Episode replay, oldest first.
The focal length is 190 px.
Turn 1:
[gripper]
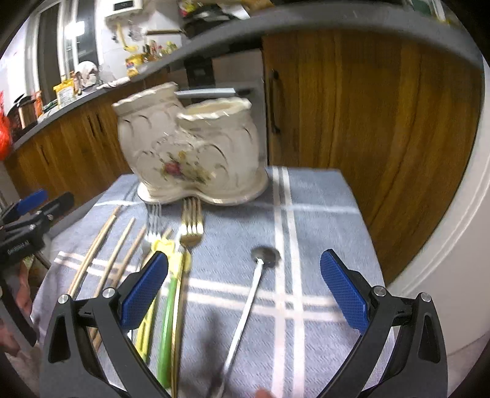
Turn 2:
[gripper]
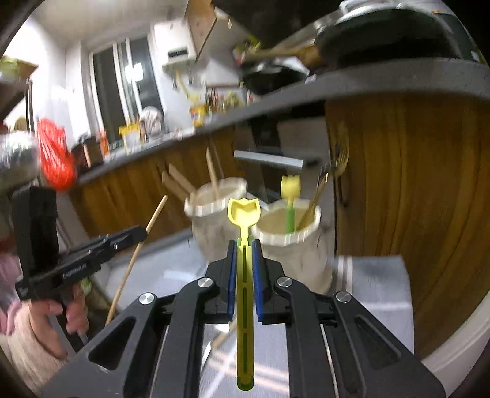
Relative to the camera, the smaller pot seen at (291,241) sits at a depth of 17.1 centimeters.
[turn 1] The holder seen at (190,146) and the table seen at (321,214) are 16.5 centimeters apart.
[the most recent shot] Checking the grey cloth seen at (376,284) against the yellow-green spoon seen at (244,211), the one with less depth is the yellow-green spoon.
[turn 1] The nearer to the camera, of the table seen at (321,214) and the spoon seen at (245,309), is the spoon.
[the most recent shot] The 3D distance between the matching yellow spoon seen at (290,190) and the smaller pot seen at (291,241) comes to 6.6 centimeters.
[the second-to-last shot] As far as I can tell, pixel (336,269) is 8.8 centimeters from the camera.
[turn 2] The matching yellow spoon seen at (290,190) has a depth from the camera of 21.3 centimeters.
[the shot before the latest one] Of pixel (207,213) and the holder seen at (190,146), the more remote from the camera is pixel (207,213).
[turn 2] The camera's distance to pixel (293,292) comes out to 7.1 centimeters.
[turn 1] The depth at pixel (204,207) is 24.0 centimeters.
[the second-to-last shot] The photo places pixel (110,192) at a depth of 29.4 centimeters.
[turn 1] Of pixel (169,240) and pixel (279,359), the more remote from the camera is pixel (169,240).
